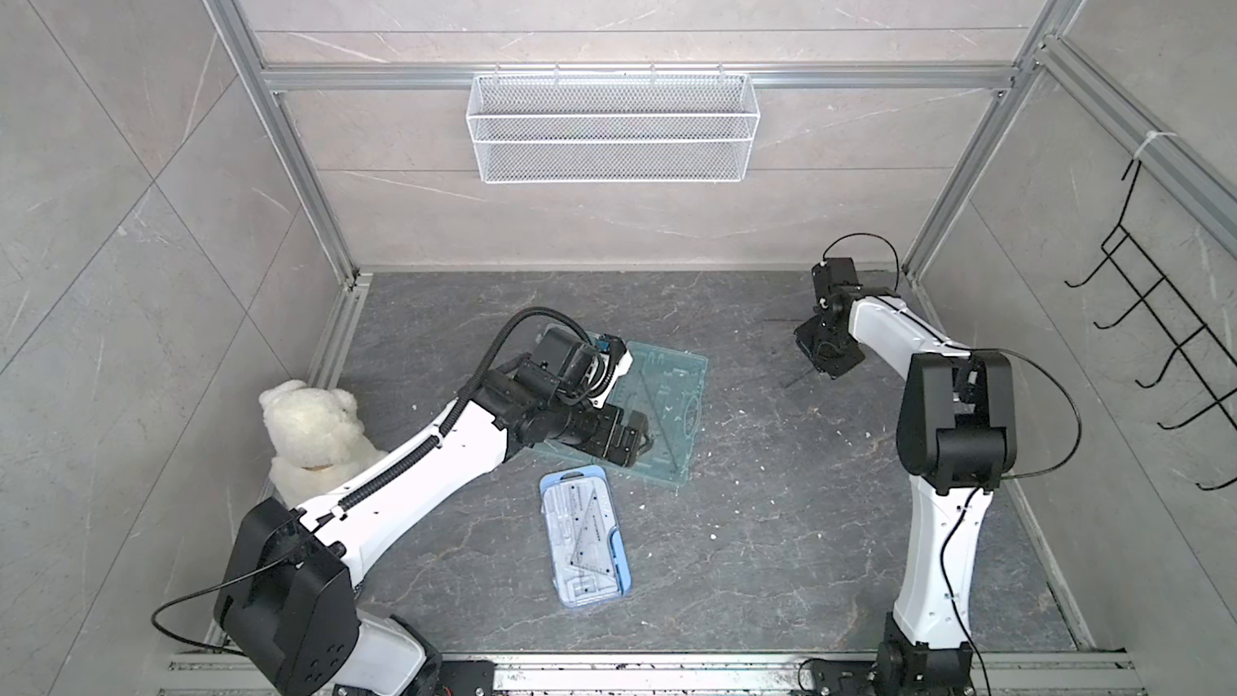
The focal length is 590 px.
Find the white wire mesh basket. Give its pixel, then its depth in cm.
(682, 135), 90.0 cm
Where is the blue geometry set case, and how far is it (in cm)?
(590, 557), 84.9 cm
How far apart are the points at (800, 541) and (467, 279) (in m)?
0.78
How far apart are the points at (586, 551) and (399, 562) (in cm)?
27.4
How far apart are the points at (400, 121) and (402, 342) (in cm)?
39.8
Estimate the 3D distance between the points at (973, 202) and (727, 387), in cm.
57.8
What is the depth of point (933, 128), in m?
1.03
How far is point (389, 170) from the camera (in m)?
1.09
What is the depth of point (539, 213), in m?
1.16
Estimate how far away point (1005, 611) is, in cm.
81.9
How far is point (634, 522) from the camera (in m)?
0.90
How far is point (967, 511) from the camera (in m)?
0.60
